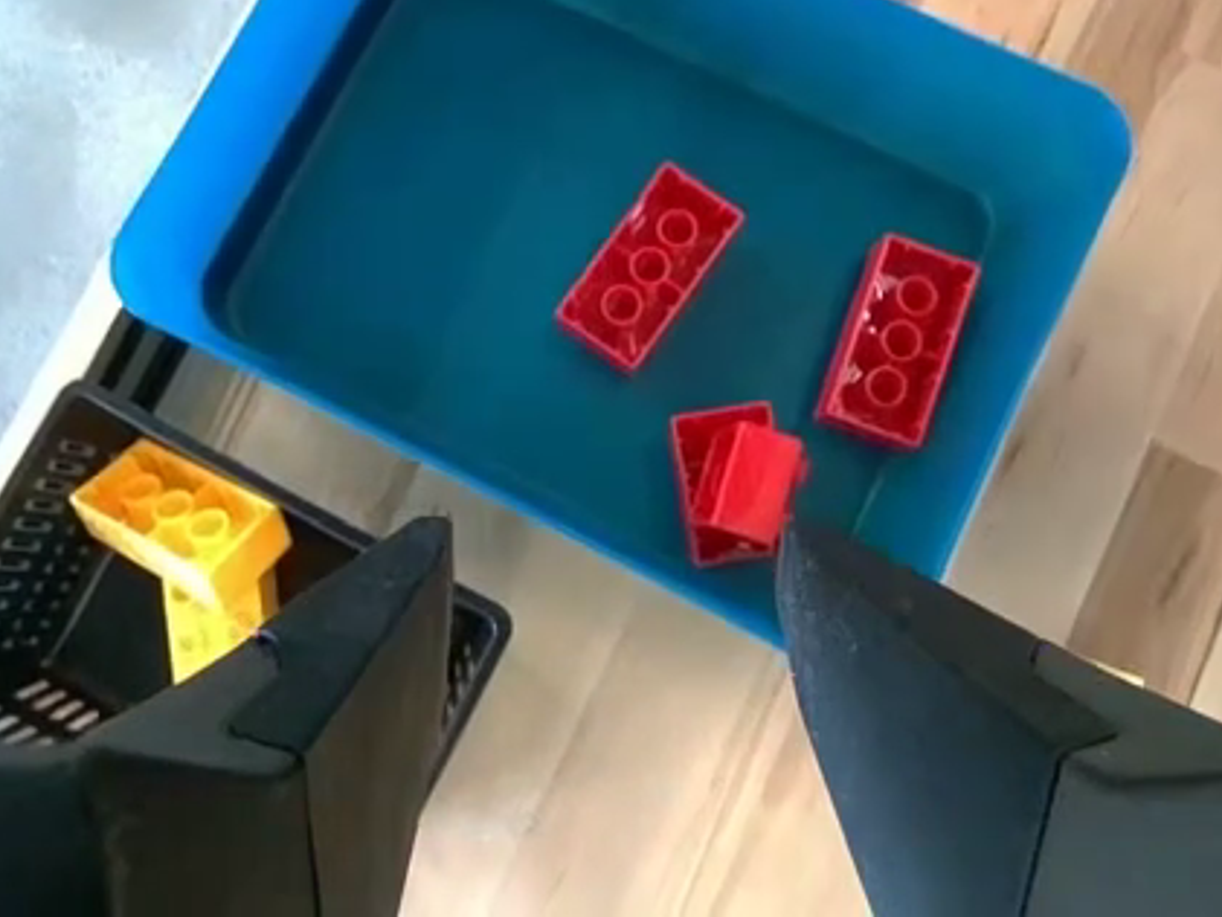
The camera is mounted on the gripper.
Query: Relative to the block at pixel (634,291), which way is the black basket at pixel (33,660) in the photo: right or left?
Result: left
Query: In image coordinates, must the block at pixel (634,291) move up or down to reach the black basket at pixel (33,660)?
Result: down
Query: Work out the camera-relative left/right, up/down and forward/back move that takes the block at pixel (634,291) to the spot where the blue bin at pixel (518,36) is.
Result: left: 1.6 inches, then up: 3.9 inches, then forward: 1.3 inches
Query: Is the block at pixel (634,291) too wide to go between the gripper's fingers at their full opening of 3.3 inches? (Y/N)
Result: N
